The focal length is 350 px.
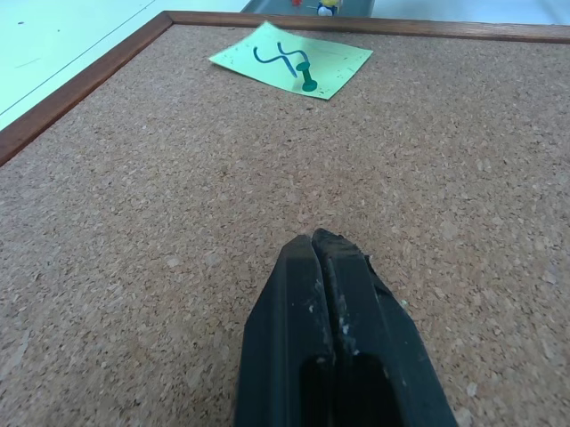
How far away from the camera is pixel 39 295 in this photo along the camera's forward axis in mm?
104

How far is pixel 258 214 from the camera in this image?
11.9 centimetres

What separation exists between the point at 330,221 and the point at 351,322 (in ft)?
0.18

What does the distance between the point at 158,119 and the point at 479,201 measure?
13.7 centimetres

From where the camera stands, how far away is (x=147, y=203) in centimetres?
12.6

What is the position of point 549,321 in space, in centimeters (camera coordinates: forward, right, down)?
(8.8, 6.8, 2.7)

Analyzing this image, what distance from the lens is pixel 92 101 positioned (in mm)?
176

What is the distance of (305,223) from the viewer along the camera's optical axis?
115mm

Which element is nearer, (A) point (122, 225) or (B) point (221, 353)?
(B) point (221, 353)

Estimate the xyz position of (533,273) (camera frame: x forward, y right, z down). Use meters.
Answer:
(0.097, 0.070, 0.016)

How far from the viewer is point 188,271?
10.6 centimetres

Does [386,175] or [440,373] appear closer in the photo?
[440,373]

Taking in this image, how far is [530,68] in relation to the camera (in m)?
0.17

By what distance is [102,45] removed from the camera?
0.23m

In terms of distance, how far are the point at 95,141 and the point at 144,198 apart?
4.9 cm

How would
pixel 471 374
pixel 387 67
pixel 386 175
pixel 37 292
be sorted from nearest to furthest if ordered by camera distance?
pixel 471 374
pixel 37 292
pixel 386 175
pixel 387 67

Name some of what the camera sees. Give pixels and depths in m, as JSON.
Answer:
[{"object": "green pushpin", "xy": [308, 83], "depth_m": 0.170}]

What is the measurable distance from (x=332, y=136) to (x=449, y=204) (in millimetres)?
53
